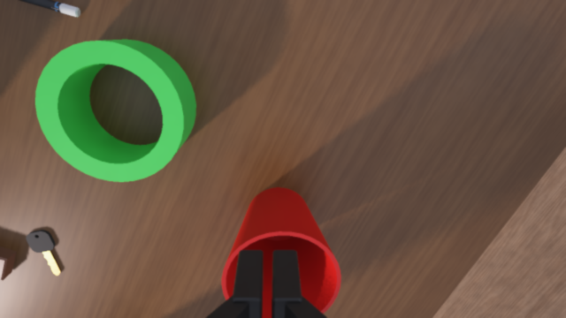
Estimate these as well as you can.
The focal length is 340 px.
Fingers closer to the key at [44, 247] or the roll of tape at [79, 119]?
roll of tape
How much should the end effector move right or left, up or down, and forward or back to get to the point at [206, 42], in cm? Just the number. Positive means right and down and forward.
[-5.2, -6.5, 21.1]
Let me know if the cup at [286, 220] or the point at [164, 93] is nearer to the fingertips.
cup at [286, 220]
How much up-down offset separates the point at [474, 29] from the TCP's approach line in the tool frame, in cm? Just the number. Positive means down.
-7.6
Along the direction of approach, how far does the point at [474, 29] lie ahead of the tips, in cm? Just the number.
21.4
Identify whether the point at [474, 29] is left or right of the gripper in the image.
right
